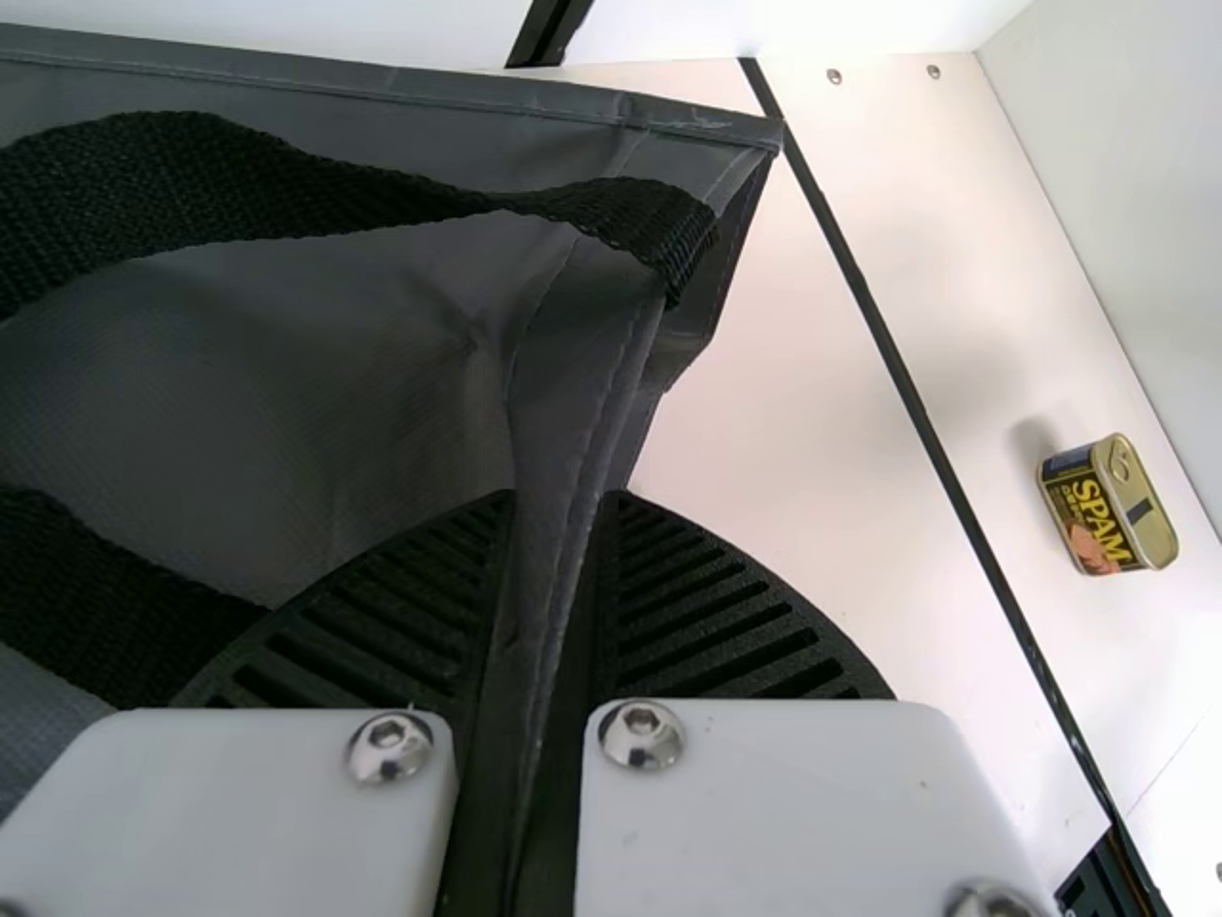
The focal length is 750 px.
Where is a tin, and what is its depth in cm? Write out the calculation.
Pixel: (1108, 507)
Endpoints: (1077, 448), (1135, 570)
Apparent span = sqrt((1135 - 1077)^2 + (570 - 448)^2) = 135 px
Actual span: about 9.5 cm
Distance from the camera = focal length * actual span / apparent span = 750 * 9.5 / 135 = 52.8 cm
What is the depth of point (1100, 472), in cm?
53.4
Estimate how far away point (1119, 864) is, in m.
0.494
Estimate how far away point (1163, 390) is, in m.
0.669
